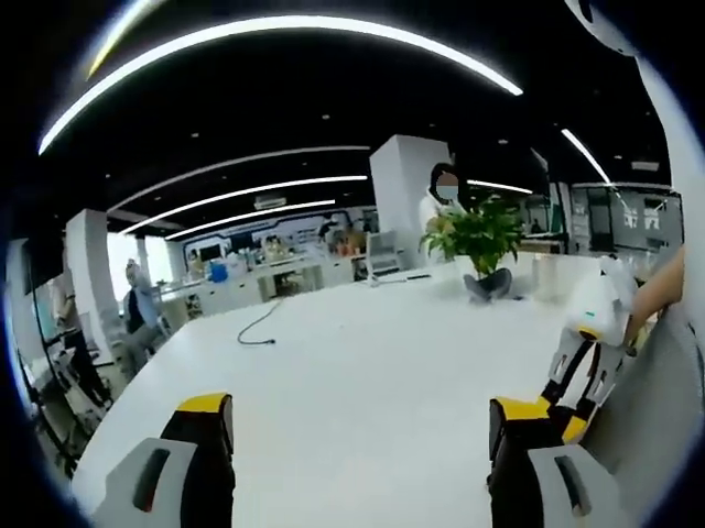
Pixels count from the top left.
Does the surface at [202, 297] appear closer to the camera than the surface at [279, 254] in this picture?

yes

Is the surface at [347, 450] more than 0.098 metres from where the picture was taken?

yes

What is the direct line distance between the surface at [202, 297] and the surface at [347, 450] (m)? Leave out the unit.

2.62

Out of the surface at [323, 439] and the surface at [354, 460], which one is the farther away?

surface at [323, 439]

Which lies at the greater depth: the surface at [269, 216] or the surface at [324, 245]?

surface at [269, 216]

